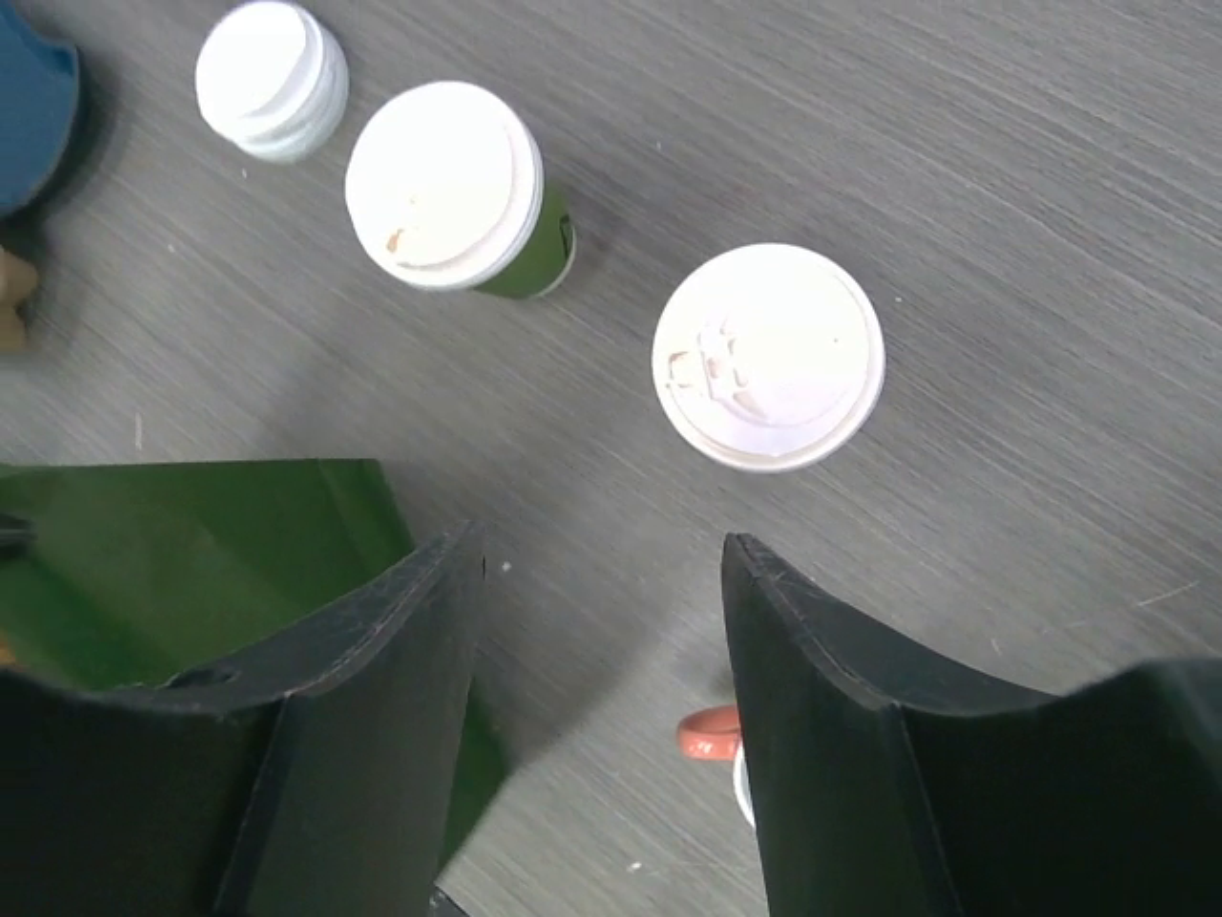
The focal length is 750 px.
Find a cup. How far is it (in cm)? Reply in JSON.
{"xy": [455, 209], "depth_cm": 31.9}
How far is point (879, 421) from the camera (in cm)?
38.7
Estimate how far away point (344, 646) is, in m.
0.085
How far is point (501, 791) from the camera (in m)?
0.443
